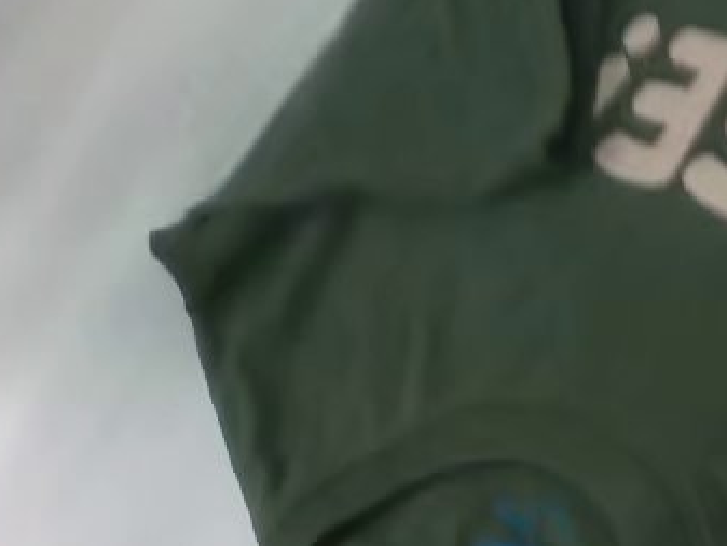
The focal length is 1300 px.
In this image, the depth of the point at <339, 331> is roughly 48 cm.
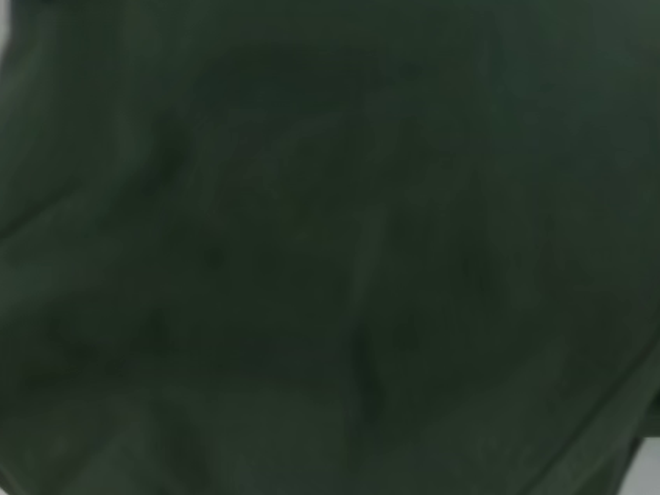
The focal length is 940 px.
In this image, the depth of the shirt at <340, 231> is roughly 31 cm.
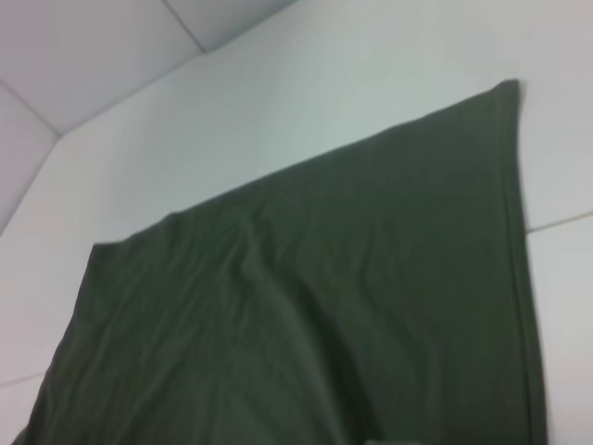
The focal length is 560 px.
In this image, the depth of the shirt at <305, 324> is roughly 43 cm.
